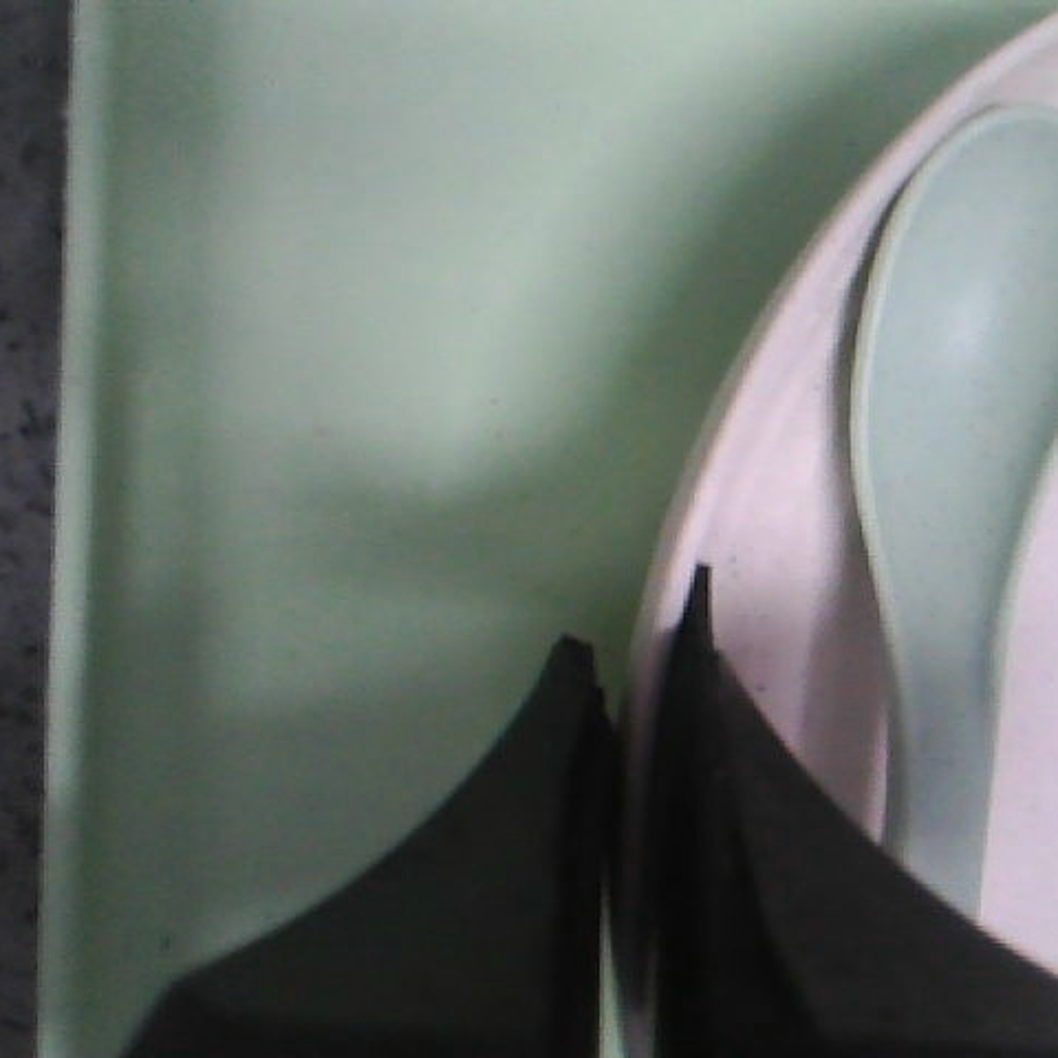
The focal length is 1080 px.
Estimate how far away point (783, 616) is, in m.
0.151
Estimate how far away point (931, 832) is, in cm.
16.6
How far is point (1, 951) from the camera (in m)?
0.116
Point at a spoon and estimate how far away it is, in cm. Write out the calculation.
Pixel: (992, 274)
Edge pixels: (888, 747), (1030, 106)
Size in the image = sqrt((1030 - 888)^2 + (747 - 106)^2) = 657 px
Physical size ≈ 9.5 cm
Depth = focal length * physical size / size in the image = 1080 * 9.5 / 657 = 15.6 cm
